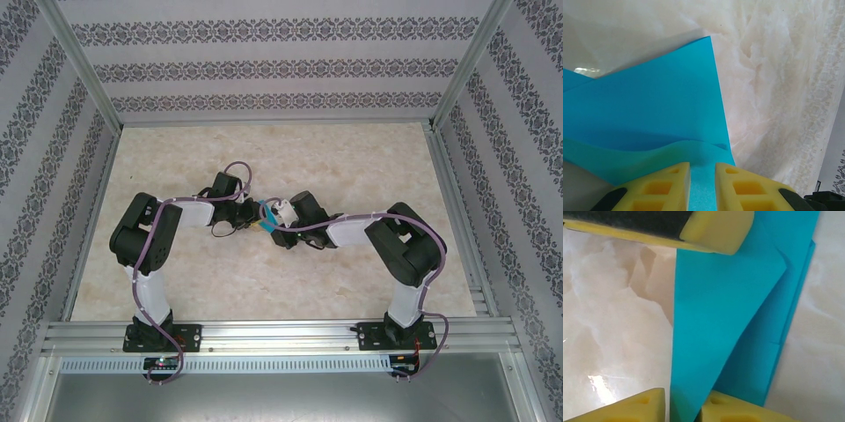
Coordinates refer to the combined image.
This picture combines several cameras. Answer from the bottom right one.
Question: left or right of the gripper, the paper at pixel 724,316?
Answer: right

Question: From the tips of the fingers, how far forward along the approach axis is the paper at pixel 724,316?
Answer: around 2.0 cm

